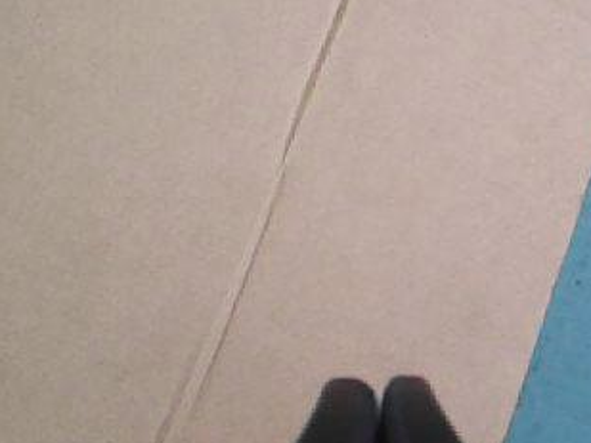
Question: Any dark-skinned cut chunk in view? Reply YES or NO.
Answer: NO

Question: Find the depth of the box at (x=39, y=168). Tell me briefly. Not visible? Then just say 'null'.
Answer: Roughly 31.9 centimeters.

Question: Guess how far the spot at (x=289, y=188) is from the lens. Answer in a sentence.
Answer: It's 31.7 centimeters away.

